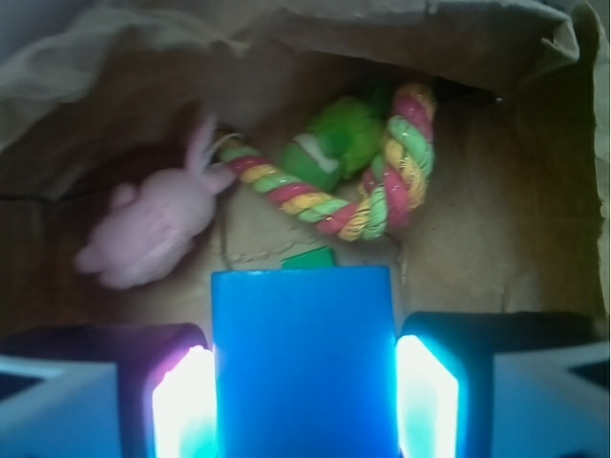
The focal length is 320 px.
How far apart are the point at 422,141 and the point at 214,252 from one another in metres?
0.150

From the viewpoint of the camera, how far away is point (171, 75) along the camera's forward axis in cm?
14.7

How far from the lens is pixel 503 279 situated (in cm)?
20.4

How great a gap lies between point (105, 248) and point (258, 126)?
0.116 m

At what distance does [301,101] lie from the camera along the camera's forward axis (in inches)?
7.62

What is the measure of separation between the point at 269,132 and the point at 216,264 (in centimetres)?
9.6

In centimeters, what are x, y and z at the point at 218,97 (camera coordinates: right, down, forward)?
(-4.0, -7.5, 17.3)

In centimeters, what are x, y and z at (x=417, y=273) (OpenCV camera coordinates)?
(8.4, 2.7, 20.8)

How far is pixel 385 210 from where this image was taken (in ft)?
0.418

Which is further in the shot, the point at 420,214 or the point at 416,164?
the point at 420,214

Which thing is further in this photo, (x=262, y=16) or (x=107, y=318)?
(x=107, y=318)

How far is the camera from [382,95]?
0.555ft

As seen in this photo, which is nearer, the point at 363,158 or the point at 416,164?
the point at 416,164

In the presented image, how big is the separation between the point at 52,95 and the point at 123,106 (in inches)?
2.71

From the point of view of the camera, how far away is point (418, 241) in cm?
21.1

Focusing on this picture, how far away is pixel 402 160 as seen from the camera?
0.117 m

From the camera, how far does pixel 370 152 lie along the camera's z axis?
0.173m

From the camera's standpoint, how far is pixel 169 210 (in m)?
0.171

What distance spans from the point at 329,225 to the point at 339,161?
0.140 ft

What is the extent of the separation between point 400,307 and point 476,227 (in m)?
0.075

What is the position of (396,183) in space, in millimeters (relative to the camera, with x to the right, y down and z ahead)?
(40, -19, 120)
